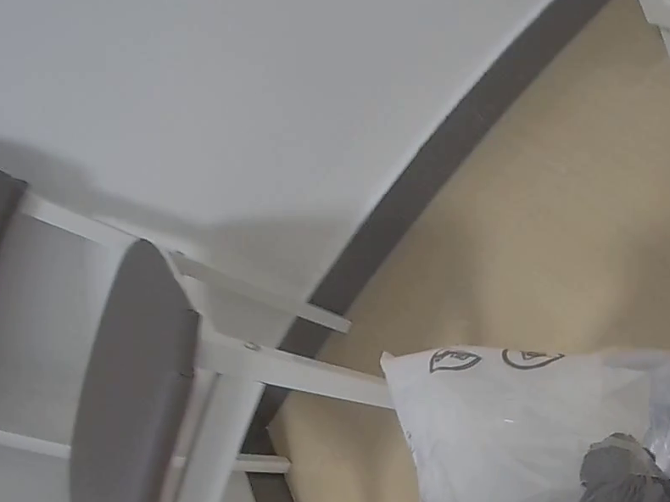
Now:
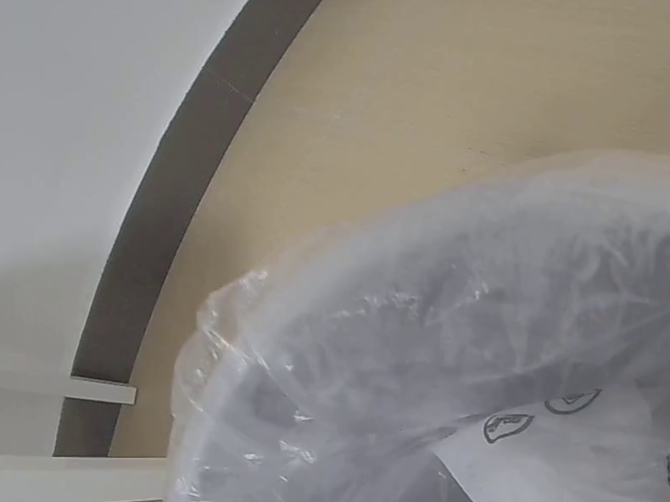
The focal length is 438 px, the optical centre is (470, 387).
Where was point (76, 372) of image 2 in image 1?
[310, 300]
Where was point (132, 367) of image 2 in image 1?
[350, 306]
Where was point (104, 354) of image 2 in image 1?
[334, 293]
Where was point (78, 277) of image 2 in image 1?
[333, 234]
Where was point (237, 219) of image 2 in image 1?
[468, 224]
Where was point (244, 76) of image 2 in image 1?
[487, 108]
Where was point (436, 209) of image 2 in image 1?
[665, 358]
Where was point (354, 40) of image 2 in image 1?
[582, 107]
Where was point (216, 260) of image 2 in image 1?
[445, 250]
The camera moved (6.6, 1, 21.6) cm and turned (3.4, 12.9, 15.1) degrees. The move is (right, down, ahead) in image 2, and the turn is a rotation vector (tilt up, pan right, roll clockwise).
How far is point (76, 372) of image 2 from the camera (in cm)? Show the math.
Same point in image 1: (310, 300)
Lens distortion: too large to triangulate
Depth ≈ 50.1 cm
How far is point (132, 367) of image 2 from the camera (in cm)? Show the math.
Same point in image 1: (350, 306)
Lens distortion: too large to triangulate
Depth ≈ 57.5 cm
